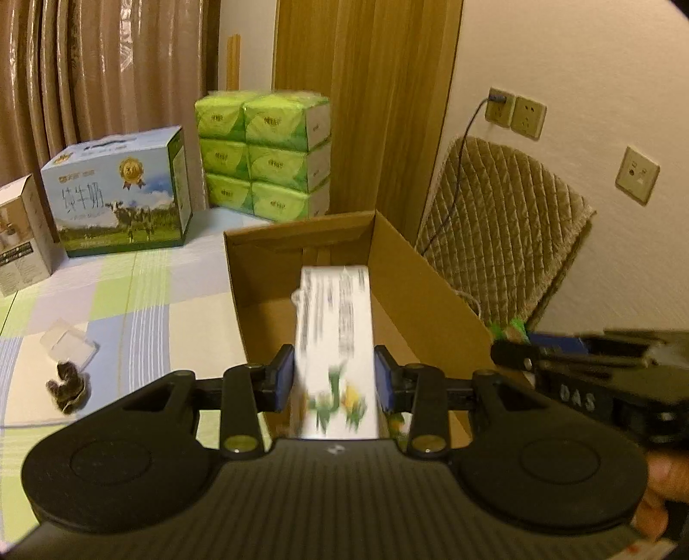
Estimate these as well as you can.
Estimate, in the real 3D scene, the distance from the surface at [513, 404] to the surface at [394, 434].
24.7cm.
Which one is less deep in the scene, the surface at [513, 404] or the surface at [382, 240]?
The surface at [513, 404].
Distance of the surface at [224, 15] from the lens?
85.7cm.
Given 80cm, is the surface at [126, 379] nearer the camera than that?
Yes.
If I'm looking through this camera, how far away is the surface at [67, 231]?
45.3cm.
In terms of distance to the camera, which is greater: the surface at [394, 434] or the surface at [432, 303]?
The surface at [432, 303].
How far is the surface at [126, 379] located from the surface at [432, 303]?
39.0cm.
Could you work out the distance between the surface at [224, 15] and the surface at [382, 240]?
112.0cm.
